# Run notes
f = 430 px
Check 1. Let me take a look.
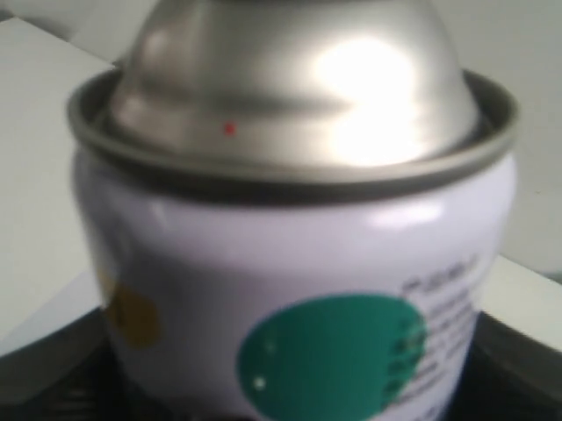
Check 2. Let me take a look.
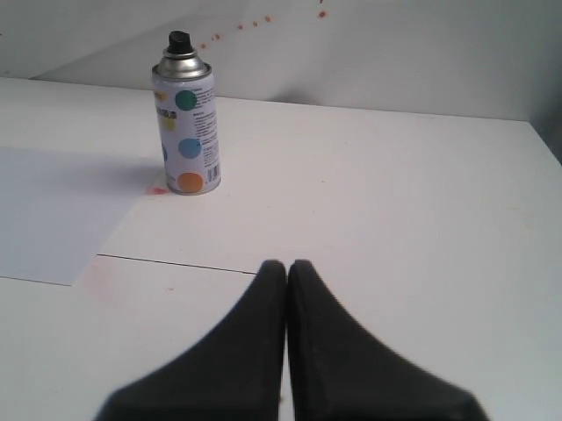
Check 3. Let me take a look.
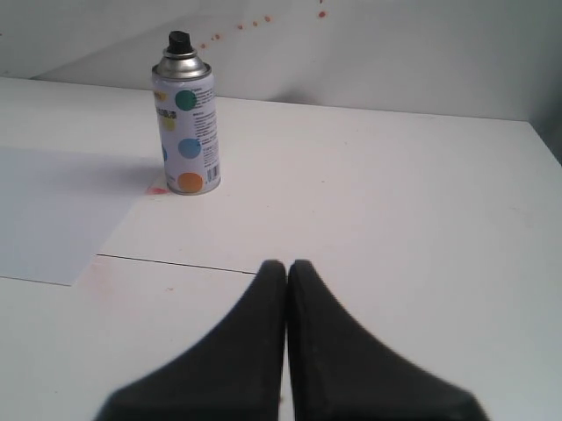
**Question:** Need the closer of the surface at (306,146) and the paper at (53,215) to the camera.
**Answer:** paper at (53,215)

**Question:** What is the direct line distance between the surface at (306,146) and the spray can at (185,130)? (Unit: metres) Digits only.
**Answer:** 0.202

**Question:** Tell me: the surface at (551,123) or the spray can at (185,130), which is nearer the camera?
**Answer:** spray can at (185,130)

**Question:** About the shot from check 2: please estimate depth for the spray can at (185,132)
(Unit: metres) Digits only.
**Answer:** 0.441

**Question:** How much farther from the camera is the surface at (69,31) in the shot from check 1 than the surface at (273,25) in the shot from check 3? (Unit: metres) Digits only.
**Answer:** 0.137

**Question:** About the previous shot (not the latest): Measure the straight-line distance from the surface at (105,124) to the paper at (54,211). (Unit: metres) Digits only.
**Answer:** 0.215

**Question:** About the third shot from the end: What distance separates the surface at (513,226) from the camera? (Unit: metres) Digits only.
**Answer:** 0.476

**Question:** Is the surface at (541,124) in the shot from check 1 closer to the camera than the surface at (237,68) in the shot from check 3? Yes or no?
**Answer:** Yes

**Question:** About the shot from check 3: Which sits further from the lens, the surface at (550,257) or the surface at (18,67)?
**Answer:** surface at (18,67)

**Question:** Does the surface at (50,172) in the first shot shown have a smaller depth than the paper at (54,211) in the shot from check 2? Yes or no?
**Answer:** No

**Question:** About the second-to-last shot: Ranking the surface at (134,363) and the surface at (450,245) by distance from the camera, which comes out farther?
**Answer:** surface at (450,245)

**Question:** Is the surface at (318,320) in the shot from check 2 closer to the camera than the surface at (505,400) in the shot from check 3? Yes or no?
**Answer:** Yes

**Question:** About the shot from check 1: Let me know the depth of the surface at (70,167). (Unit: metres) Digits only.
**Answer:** 0.579

